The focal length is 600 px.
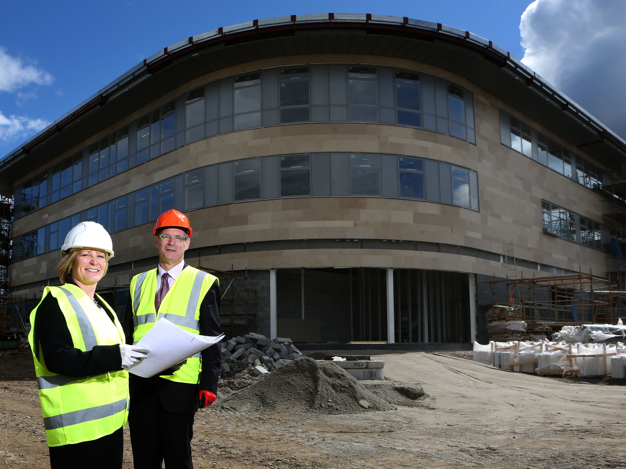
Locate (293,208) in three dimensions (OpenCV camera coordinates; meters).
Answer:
(-0.71, -0.93, 21.93)

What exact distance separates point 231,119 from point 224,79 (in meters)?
1.83

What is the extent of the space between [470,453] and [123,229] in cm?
2295

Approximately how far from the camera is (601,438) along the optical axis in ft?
25.7

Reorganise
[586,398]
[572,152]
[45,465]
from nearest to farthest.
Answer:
[45,465] < [586,398] < [572,152]

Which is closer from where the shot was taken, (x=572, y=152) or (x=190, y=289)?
(x=190, y=289)

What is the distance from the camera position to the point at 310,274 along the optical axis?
25633mm

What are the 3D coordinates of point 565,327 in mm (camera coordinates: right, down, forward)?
(8999, 3322, 22164)

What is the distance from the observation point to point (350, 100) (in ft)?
75.1

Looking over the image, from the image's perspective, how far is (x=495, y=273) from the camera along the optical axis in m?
25.0

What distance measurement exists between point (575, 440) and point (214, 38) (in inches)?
744

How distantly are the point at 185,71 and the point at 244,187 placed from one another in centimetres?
573

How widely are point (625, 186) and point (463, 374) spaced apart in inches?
1050

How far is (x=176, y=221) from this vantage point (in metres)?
3.96

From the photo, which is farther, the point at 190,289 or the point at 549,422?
the point at 549,422

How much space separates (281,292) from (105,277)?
10.5 m

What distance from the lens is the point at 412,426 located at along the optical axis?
8.93 m

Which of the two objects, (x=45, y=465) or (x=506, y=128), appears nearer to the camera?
(x=45, y=465)

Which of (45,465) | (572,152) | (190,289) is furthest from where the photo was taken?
(572,152)

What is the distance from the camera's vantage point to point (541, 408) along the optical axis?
36.0ft

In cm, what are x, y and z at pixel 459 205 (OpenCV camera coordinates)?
(567, -111, 2373)

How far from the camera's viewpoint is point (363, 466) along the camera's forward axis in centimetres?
618

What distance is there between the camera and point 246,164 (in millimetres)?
22692
